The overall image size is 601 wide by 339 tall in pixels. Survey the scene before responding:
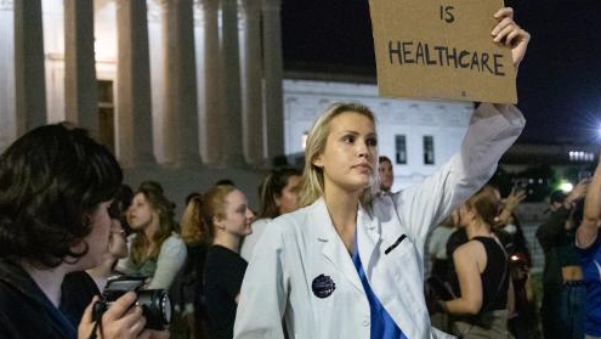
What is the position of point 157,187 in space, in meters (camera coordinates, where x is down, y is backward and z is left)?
(0.17, -7.95, 1.36)

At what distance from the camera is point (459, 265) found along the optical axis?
213 inches

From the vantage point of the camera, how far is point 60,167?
2.20 m

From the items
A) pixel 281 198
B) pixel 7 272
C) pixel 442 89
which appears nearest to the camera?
pixel 7 272

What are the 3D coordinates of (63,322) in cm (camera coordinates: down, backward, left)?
(41, -221, 63)

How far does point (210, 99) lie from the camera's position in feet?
139

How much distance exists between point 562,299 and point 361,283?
5306mm

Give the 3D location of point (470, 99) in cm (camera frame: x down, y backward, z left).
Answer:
(-29, -348, -70)

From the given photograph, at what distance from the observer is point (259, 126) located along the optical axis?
4301cm

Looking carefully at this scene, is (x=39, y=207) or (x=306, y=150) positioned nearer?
(x=39, y=207)

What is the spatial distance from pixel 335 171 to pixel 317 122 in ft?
0.86

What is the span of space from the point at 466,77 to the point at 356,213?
0.73 meters

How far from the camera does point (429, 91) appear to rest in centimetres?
336

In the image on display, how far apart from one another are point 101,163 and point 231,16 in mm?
40269

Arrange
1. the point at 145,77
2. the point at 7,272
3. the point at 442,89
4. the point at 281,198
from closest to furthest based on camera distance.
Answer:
the point at 7,272 → the point at 442,89 → the point at 281,198 → the point at 145,77

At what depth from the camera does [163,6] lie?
136 feet

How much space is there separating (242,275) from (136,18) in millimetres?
35453

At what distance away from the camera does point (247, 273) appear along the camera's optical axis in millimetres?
3417

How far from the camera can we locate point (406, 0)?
3.39 metres

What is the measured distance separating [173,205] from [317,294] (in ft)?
18.3

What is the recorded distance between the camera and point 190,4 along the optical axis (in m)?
40.9

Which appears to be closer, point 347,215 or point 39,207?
point 39,207
